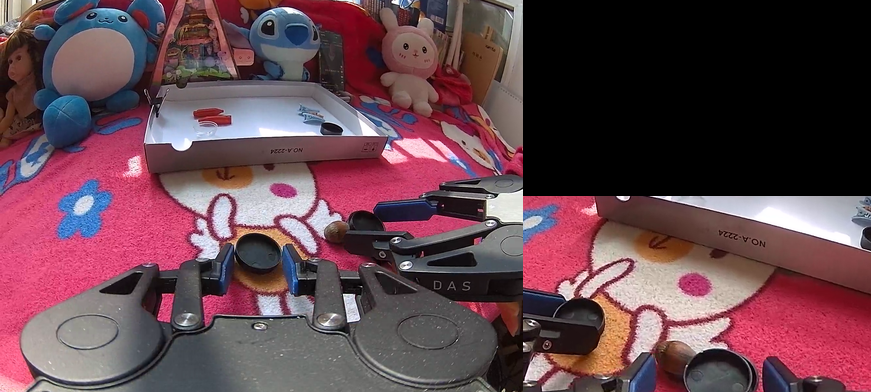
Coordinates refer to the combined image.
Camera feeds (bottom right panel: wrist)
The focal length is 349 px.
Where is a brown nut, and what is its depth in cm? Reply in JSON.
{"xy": [674, 352], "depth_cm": 17.8}
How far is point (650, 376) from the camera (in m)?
0.117
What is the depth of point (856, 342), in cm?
20.1
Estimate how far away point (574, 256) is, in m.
0.274
